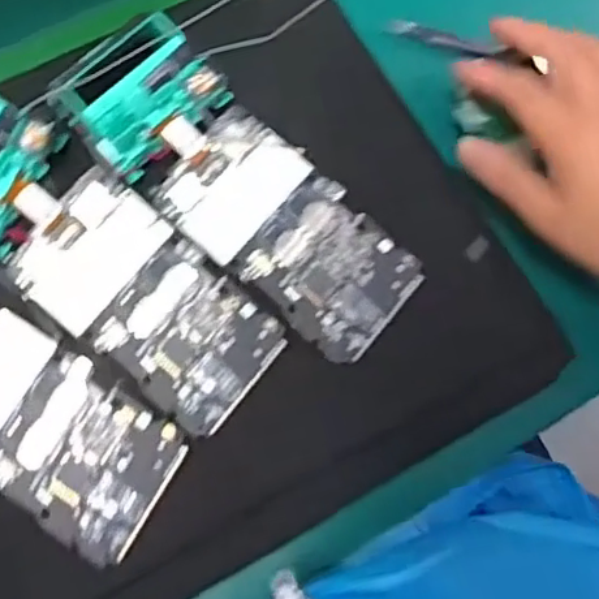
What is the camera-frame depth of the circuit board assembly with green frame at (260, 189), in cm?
36.4
